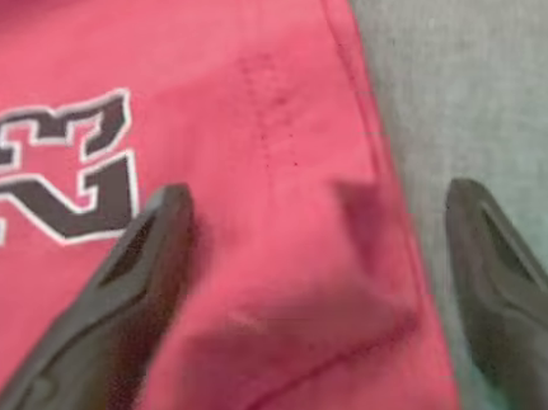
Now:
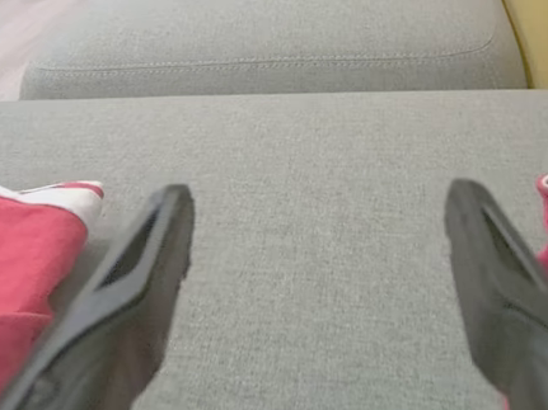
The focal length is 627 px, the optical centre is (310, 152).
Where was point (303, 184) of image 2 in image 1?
[365, 17]
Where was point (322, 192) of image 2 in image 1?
[416, 38]
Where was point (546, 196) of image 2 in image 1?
out of view
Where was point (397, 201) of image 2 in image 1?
out of view
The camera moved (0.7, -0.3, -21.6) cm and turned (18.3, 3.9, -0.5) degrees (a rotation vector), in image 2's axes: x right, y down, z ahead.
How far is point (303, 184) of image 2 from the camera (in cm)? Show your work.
In image 1: (365, 17)
Lens distortion: small
Corrected for the turn = (365, 17) rotated by (-18.3, -3.9, 0.5) degrees = (322, 220)
Shift in y = 220 − 184 = 36 px
Pixels from centre = 220 − 152 = 68 px
Depth = (focal length × move down − pixels from centre × move ahead) / shift = (627 × (-0.3) − 68 × (-21.6)) / 36 = (-188.1 − (-1468.8)) / 36 = 1280.7 / 36 = 35.6 cm
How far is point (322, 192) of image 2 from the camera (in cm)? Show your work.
In image 1: (416, 38)
Lens distortion: small
Corrected for the turn = (416, 38) rotated by (-18.3, -3.9, 0.5) degrees = (372, 241)
Shift in x = 372 − 322 = 50 px
Pixels from centre = 372 − 310 = 62 px
Depth = (focal length × move right − pixels from centre × move ahead) / shift = (627 × 0.7 − 62 × (-21.6)) / 50 = (438.9 − (-1339.2)) / 50 = 1778.1 / 50 = 35.6 cm
